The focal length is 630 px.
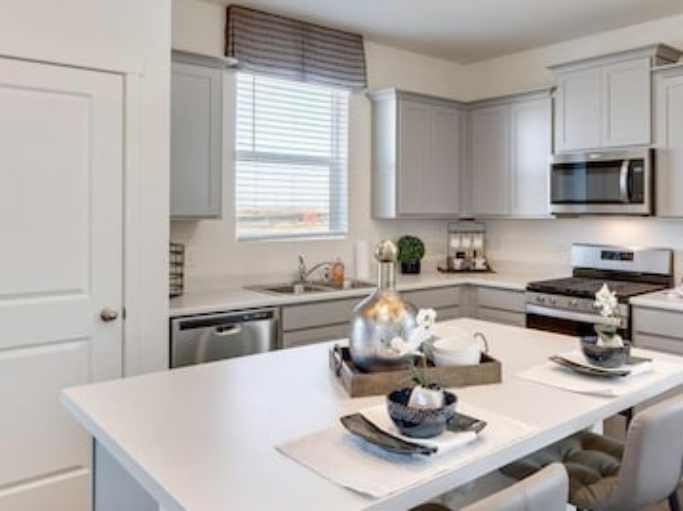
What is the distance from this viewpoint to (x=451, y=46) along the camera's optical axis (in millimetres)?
4654

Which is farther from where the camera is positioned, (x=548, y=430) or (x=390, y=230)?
(x=390, y=230)

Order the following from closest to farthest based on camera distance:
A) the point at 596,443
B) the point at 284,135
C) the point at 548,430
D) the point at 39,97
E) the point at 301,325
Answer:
the point at 548,430
the point at 596,443
the point at 39,97
the point at 301,325
the point at 284,135

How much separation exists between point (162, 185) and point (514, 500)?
2381 mm

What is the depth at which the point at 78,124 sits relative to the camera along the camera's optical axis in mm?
2807

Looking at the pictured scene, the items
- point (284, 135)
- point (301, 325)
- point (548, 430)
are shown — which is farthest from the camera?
point (284, 135)

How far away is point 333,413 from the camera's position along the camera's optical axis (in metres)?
1.60

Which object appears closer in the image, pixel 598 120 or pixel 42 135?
pixel 42 135

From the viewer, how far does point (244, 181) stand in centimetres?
418

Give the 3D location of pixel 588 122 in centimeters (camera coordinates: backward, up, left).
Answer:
(-390, 86, -160)

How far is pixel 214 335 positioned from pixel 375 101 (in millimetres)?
2244

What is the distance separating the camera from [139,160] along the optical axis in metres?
2.97

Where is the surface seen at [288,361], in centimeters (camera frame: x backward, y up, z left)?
(-212, -35, 17)

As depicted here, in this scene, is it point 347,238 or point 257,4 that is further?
point 347,238

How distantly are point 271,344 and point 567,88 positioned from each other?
2.51 m

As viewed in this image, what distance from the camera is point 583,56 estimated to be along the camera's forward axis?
427 centimetres

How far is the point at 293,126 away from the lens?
4.36m

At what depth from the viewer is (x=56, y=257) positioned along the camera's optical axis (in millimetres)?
2786

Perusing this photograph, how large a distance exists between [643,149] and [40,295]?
3255mm

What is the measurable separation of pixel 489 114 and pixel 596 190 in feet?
3.78

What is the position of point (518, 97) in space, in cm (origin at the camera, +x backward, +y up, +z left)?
(-442, 114, -128)

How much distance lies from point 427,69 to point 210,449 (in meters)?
4.18

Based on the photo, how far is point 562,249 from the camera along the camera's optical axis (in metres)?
4.52
